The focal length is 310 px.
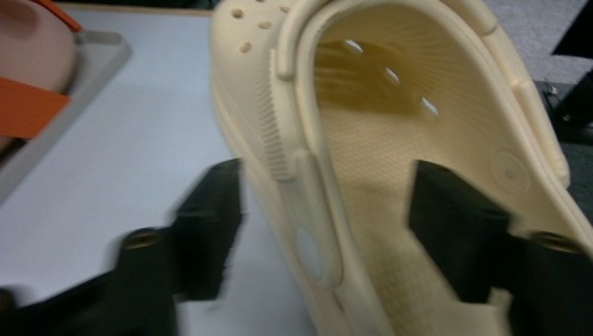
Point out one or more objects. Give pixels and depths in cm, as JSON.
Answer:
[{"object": "cream clog", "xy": [392, 161], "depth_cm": 14.5}]

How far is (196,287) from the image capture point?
0.230ft

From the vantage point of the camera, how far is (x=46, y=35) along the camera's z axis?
0.205 meters

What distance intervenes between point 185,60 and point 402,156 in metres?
0.190

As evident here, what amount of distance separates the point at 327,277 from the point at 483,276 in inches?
1.51

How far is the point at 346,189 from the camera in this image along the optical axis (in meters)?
0.137

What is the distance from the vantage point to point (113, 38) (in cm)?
25.5

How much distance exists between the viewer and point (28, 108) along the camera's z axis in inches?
6.93

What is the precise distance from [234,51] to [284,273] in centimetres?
10.7

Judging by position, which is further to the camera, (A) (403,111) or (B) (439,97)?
(A) (403,111)

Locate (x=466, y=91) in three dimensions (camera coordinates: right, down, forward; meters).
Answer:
(0.063, -0.028, 0.111)

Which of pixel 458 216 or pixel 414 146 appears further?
pixel 414 146

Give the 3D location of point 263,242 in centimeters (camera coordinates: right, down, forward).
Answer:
(-1.6, 3.7, 15.1)

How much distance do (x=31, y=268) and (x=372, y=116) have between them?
18.9cm

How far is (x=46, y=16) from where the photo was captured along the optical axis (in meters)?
0.216

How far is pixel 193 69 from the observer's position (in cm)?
23.8

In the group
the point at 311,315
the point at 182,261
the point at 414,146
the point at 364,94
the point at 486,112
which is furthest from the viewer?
the point at 364,94

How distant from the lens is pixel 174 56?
24.9 cm
